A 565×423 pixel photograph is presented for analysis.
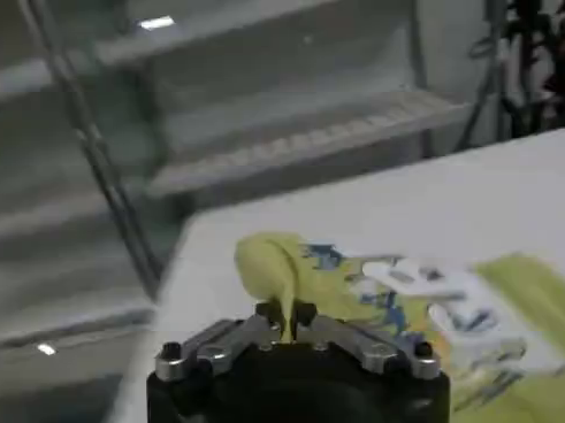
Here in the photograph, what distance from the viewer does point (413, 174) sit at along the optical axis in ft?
1.843

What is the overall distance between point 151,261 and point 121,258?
0.531 metres

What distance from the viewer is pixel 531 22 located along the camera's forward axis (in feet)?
3.521

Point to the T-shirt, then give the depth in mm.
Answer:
(434, 316), 306 mm

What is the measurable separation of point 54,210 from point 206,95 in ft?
2.016

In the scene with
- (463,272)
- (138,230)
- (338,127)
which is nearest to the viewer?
(463,272)

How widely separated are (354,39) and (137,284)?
111.2 cm

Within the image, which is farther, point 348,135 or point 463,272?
point 348,135

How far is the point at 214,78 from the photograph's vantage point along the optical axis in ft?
4.231

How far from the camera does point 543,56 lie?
3.486 ft

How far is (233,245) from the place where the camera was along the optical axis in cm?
49.1

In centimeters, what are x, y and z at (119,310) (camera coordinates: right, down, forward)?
(-53.1, 32.3, 119.9)

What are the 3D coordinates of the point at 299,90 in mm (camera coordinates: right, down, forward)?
(58, -421, 1327)

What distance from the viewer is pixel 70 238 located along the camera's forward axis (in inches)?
57.36

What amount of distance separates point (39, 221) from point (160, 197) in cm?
35.6

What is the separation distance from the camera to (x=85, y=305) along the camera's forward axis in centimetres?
128.5

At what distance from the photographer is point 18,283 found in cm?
152.2

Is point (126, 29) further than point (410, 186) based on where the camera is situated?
Yes
